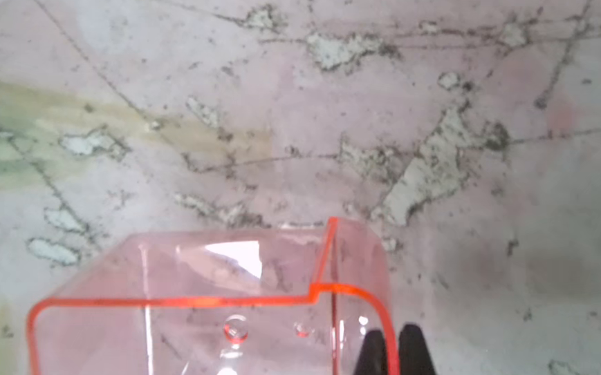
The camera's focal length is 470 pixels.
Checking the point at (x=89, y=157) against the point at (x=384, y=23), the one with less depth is the point at (x=384, y=23).
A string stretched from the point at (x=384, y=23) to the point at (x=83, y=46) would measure 7.7 centimeters.
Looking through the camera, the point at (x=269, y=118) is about 11.7 centimeters away.
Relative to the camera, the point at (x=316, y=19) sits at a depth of 10.6 centimeters.
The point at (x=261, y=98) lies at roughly 11.6 centimeters from the camera.
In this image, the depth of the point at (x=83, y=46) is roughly 12.6 centimeters.
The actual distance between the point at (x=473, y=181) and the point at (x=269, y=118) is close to 5.2 centimeters.
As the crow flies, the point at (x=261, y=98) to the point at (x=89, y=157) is 5.0 centimeters.
